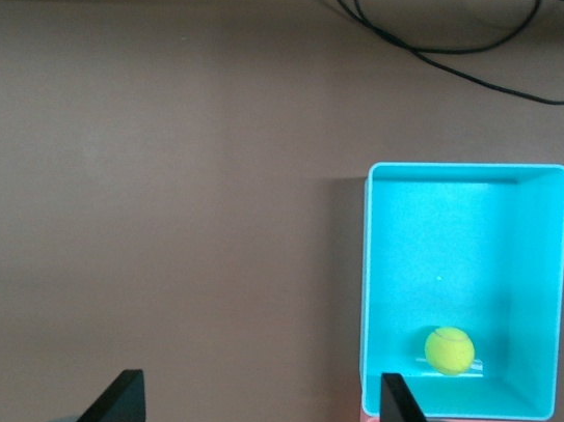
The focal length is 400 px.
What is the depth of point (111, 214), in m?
0.60
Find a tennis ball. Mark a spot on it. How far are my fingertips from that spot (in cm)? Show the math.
Where the fingertips would meet: pixel (266, 382), depth ≈ 16.4 cm
Tennis ball: pixel (450, 348), depth ≈ 54.6 cm
Ahead = object depth − fingertip depth = 54.6 − 16.4 = 38.2 cm
Right of the fingertips ≈ 22.6 cm
Down from the fingertips ≈ 9.5 cm
Distance = √(ahead² + right² + down²) = √(38.2² + 22.6² + 9.5²) = 45.4 cm
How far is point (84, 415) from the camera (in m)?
0.12
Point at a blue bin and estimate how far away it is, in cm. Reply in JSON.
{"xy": [466, 238], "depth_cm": 58.4}
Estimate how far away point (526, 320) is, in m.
0.55
